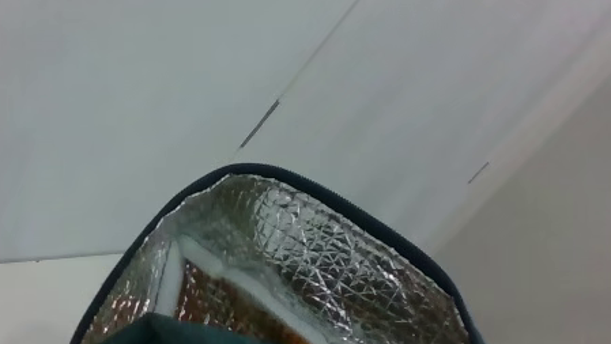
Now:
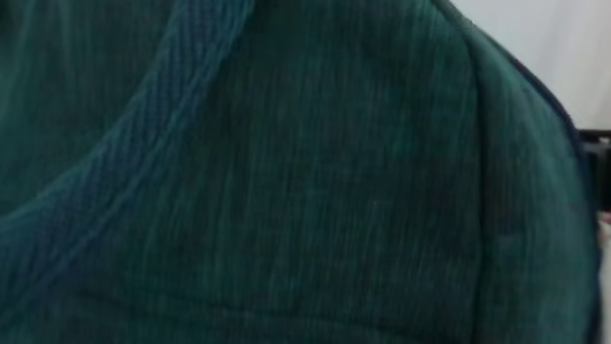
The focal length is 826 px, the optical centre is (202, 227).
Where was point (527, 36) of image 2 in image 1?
[574, 21]
